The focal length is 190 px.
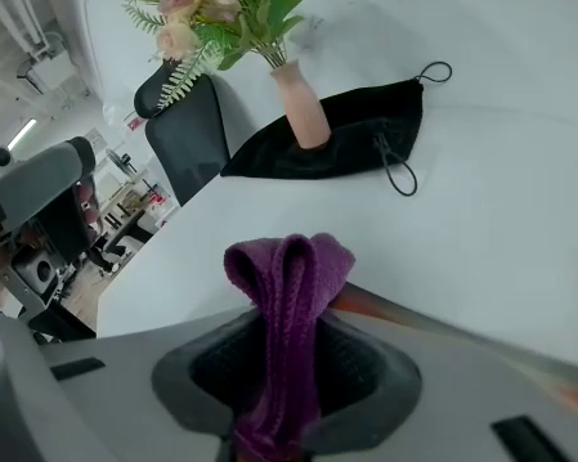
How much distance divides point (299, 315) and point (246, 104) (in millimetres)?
592

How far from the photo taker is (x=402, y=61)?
0.665 ft

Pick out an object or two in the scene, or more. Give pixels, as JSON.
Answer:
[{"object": "cloth", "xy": [286, 264]}]

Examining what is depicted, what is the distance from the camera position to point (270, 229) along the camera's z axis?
0.207 m

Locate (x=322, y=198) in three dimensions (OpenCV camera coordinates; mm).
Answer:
(36, -34, 204)

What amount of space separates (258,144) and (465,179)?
336mm

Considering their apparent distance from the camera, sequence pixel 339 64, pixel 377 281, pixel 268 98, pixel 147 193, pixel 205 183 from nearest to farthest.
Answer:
pixel 377 281, pixel 339 64, pixel 268 98, pixel 205 183, pixel 147 193

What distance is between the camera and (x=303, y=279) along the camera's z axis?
95 millimetres

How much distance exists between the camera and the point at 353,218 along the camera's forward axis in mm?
169

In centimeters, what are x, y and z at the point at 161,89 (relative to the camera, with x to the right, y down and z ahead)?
(-49.5, -52.6, 55.2)

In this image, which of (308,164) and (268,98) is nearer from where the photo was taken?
(308,164)

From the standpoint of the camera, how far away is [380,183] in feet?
0.591

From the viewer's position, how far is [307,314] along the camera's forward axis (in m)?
0.095

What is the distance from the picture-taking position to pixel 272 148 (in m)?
0.327

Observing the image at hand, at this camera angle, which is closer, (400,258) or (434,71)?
(400,258)

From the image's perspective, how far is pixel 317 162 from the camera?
0.785 feet

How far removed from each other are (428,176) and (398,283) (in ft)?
0.371

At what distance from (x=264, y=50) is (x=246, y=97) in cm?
35.9
